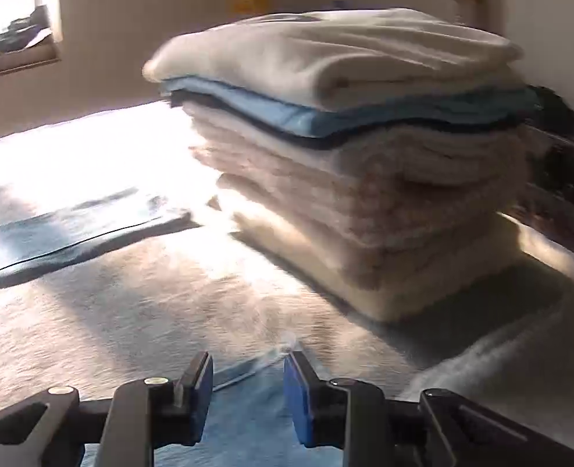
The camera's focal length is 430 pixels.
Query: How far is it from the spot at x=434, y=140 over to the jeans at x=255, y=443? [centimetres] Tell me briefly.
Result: Roughly 18 centimetres in a straight line.
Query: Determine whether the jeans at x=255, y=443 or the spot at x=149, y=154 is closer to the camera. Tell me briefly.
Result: the jeans at x=255, y=443
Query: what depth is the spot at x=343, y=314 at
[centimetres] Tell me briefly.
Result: I'd estimate 30 centimetres.
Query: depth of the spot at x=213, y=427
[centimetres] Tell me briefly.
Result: It's roughly 21 centimetres from the lens.
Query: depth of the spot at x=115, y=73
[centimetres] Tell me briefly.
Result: Close to 149 centimetres.
